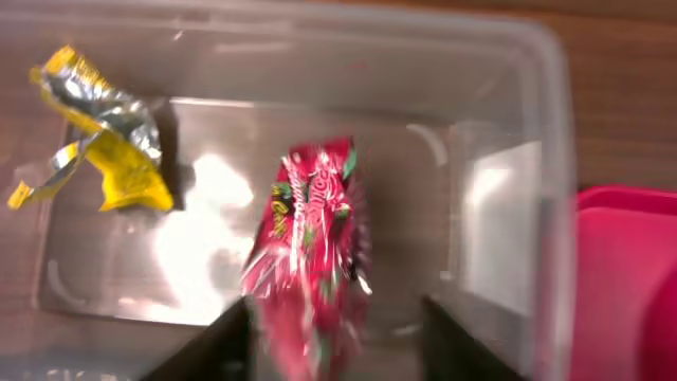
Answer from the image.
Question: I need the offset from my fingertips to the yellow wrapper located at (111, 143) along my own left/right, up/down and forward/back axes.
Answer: 144 millimetres left / 4 millimetres up / 137 millimetres forward

